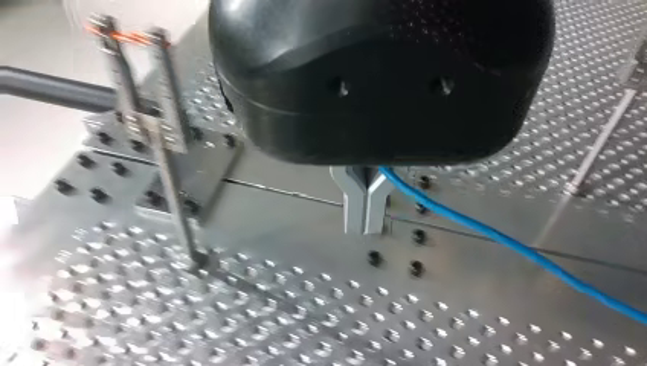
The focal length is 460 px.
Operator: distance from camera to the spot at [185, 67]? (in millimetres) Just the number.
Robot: 482
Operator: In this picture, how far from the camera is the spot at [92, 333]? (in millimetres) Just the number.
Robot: 280
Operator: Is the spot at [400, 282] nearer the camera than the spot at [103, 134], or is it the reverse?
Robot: spot at [400, 282]
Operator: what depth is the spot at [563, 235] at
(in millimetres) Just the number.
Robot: 361
